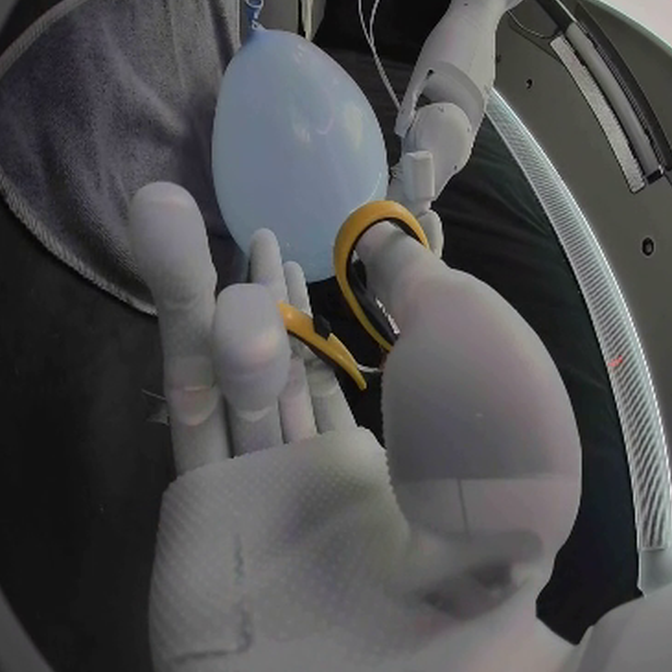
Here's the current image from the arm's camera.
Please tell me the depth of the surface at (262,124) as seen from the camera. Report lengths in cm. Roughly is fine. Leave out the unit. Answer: 16
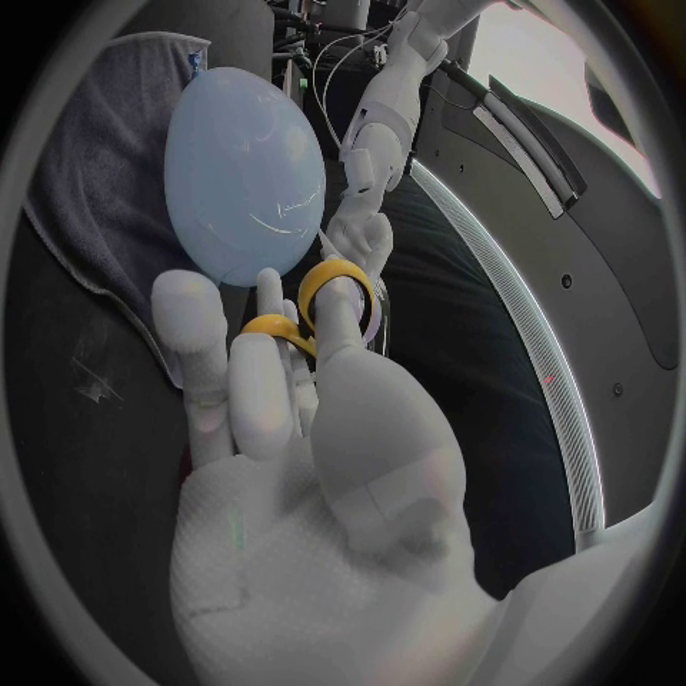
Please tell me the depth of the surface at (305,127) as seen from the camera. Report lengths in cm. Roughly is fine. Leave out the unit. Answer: 14
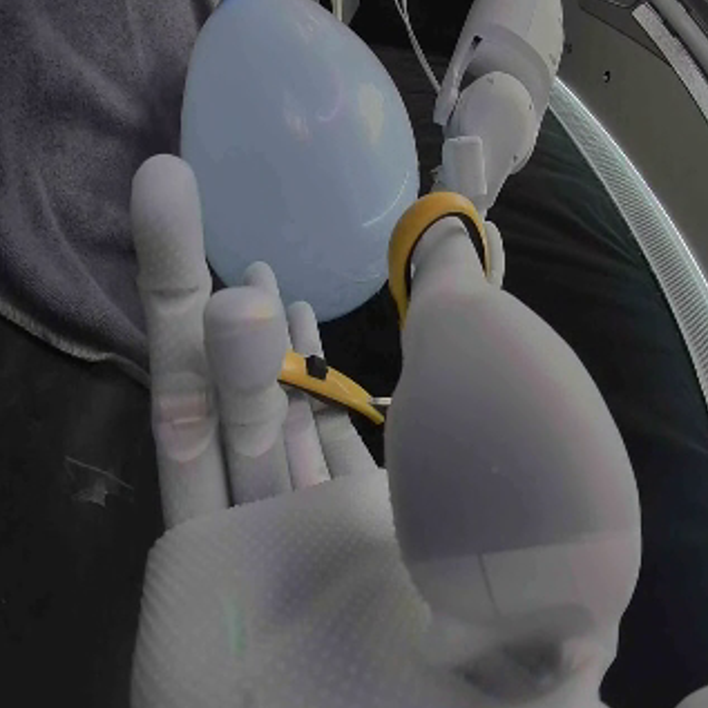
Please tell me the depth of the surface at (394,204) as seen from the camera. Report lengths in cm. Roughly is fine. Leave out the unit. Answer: 18
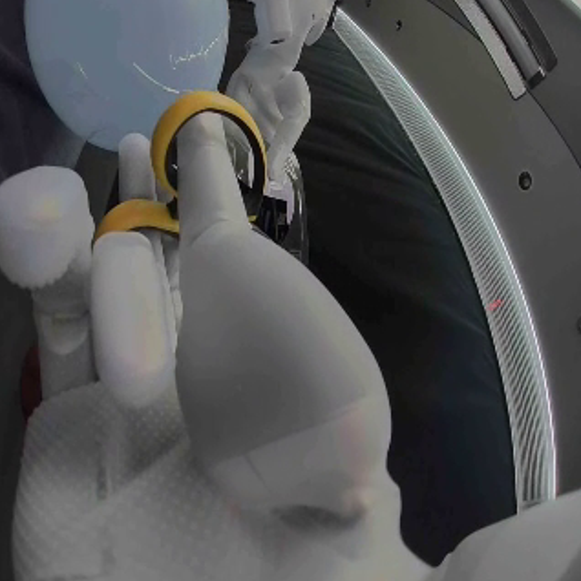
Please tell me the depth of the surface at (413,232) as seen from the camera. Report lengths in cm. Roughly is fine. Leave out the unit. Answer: 121
